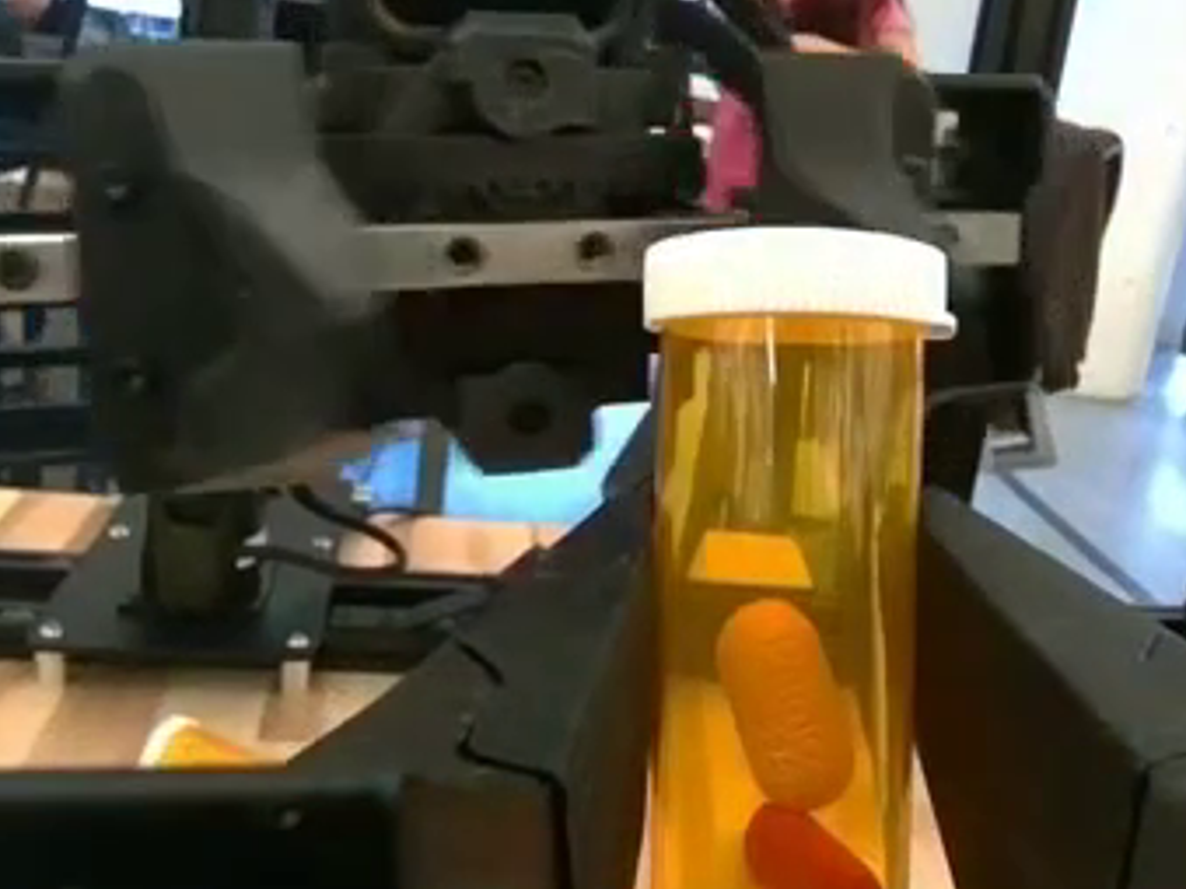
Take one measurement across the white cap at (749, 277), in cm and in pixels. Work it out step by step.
Physical size: about 2.5 cm
Opposite edges: (644, 274), (945, 285)
Size in the image = sqrt((945 - 644)^2 + (285 - 274)^2) = 301 px
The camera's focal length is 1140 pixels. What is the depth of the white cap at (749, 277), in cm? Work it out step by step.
Distance from the camera = focal length * physical size / size in the image = 1140 * 2.5 / 301 = 9.5 cm
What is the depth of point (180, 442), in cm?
14.5
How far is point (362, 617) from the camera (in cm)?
57.2
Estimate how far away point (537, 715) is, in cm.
6.5
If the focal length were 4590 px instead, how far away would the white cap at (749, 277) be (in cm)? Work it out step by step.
Distance from the camera = focal length * physical size / size in the image = 4590 * 2.5 / 301 = 38.1 cm
